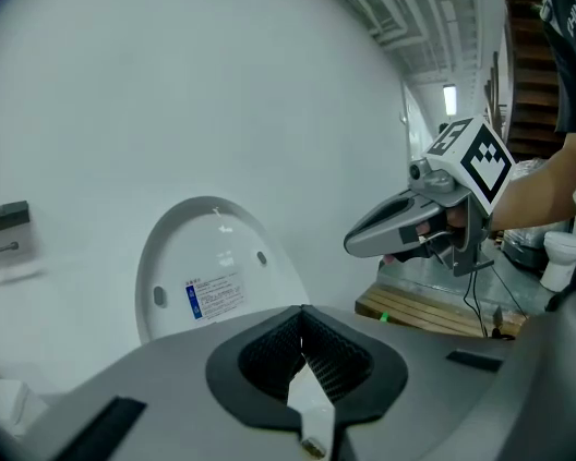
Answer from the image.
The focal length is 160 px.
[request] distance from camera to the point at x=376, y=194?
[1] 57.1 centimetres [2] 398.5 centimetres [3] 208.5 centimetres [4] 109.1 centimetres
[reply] 4
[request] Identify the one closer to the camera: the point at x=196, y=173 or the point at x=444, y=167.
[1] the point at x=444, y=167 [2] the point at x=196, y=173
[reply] 1
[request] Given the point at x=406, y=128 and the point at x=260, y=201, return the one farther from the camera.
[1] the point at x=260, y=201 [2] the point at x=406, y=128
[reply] 2
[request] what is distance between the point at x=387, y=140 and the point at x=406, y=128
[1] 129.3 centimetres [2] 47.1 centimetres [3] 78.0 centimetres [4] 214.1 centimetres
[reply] 3
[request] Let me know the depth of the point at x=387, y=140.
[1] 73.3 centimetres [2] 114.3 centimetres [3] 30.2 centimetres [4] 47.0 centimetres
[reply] 2
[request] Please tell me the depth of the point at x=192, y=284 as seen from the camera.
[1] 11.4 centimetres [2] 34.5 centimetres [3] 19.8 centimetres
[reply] 2
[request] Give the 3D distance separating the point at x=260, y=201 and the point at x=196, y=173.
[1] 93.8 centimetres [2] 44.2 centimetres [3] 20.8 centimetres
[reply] 3
